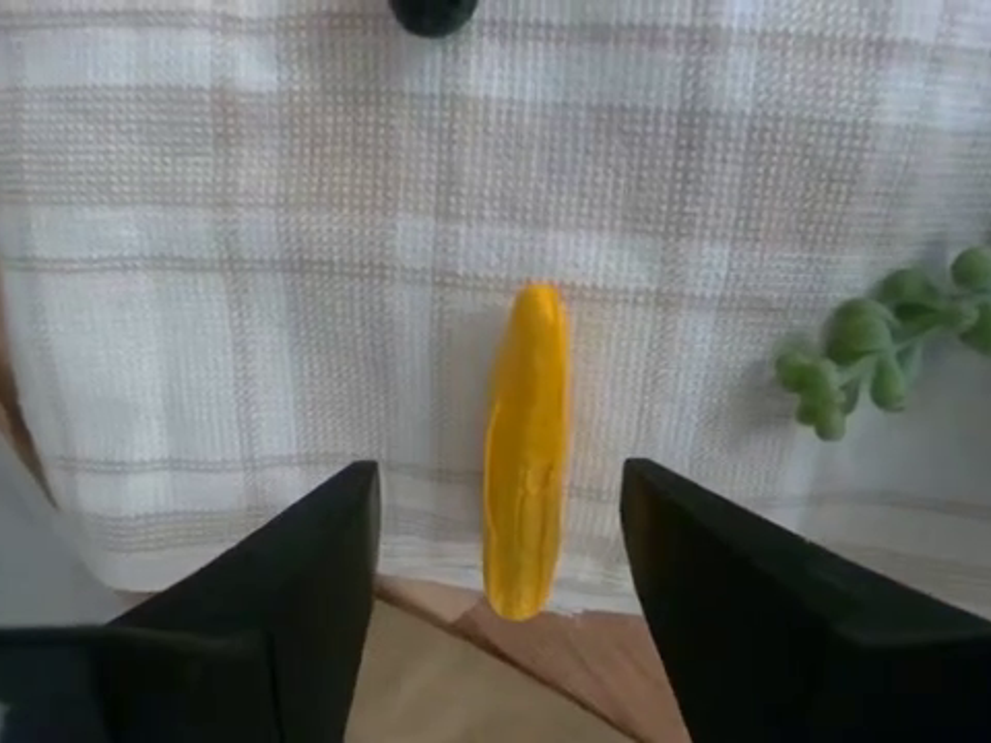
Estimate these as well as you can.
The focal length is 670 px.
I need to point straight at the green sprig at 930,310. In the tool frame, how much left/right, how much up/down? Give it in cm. right: 7.1, then up: 2.6
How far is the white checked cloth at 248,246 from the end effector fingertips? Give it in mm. 60
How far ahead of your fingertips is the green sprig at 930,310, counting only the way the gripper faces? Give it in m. 0.013
